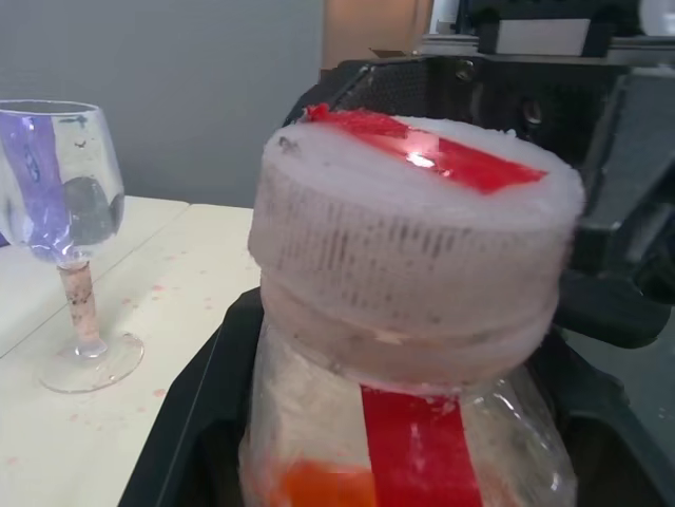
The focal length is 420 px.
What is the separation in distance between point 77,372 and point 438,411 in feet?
0.994

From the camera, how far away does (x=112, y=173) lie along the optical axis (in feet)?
0.821

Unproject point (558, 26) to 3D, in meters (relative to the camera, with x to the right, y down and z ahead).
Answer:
(0.051, -0.054, 0.096)

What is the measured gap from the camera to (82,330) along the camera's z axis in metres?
0.286

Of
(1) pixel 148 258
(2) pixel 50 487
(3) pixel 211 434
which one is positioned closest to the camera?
(3) pixel 211 434

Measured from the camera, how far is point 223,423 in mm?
60

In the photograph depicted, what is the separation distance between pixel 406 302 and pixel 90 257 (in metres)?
0.264

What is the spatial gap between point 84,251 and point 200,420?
23.7cm

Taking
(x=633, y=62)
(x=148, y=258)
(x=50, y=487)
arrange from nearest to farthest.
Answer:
(x=633, y=62) < (x=50, y=487) < (x=148, y=258)

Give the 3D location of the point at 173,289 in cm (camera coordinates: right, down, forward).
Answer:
(-15.6, 3.0, 39.5)

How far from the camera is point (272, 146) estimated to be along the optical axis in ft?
0.204

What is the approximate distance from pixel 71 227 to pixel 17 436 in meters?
0.125

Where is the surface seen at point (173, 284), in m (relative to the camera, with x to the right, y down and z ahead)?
(-0.159, 0.025, 0.403)

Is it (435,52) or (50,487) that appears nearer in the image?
(435,52)

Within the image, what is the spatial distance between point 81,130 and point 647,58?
24.8cm

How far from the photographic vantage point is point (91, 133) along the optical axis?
0.753ft

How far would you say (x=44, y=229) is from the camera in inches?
9.20

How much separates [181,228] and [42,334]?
23.2 cm

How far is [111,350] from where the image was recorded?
308mm

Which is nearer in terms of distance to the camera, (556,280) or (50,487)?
(556,280)

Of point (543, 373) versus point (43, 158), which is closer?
point (543, 373)

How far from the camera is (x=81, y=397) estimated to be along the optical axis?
0.269 m

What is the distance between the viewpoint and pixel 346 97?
0.083m
